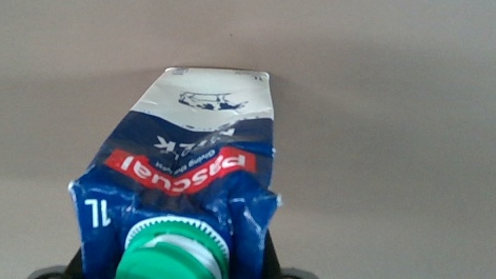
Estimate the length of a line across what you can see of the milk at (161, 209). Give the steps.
Actual size ~ 5.6 cm
Edge pixels: (75, 209), (276, 209)
Apparent size = 276 - 75 = 201 px
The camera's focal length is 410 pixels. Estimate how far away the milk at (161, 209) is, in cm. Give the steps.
Depth = focal length * actual size / apparent size = 410 * 5.6 / 201 = 11.4 cm
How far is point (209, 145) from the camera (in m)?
0.15
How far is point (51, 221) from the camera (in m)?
0.34
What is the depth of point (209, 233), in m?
0.11
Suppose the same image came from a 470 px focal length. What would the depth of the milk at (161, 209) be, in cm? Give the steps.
Depth = focal length * actual size / apparent size = 470 * 5.6 / 201 = 13.1 cm
